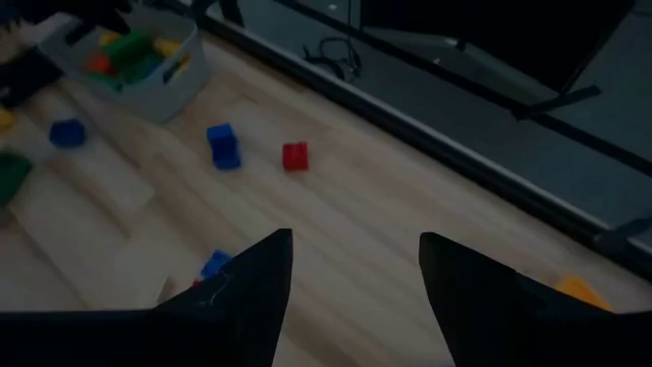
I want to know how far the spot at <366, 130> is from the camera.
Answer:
about 456 mm
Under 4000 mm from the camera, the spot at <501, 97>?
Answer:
yes
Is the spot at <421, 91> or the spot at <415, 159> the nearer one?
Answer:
the spot at <415, 159>
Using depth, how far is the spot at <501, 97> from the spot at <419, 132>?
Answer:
about 1377 mm
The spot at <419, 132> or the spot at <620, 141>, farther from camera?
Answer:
the spot at <620, 141>
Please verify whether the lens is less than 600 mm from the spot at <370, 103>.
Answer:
yes
